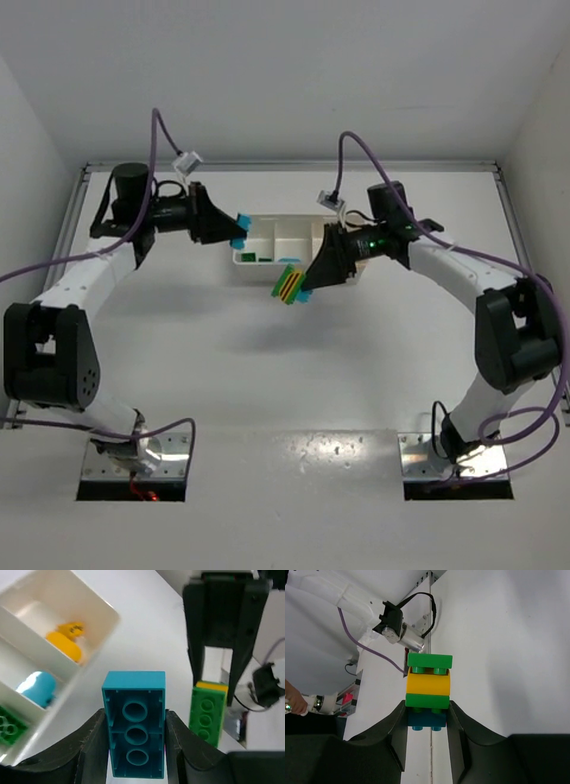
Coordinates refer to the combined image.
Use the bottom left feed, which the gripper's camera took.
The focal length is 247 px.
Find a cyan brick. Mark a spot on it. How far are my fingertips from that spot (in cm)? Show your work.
Where the fingertips would meet: at (137, 715), depth ≈ 14.9 cm
Cyan brick: at (134, 722), depth ≈ 13.3 cm
Ahead = object depth - fingertip depth = 13.3 - 14.9 = -1.6 cm
Right of the fingertips ≈ -0.1 cm
Down from the fingertips ≈ 0.2 cm
Straight-line distance = √(ahead² + right² + down²) = √((-1.6)² + (-0.1)² + 0.2²) = 1.6 cm
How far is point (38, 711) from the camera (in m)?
0.30
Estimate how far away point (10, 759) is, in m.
0.28
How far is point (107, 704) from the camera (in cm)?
12.7
